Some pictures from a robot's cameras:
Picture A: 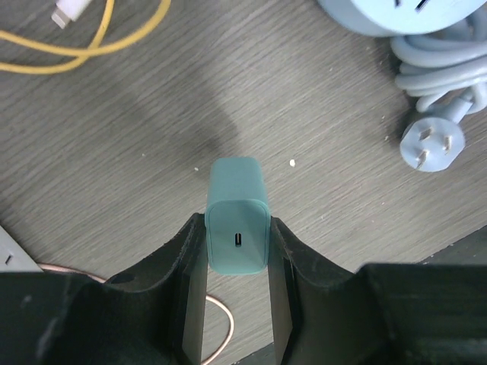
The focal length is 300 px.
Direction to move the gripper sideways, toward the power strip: left.
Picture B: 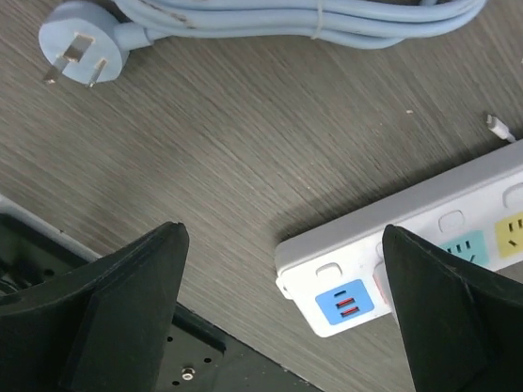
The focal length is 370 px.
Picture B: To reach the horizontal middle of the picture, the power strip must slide left.
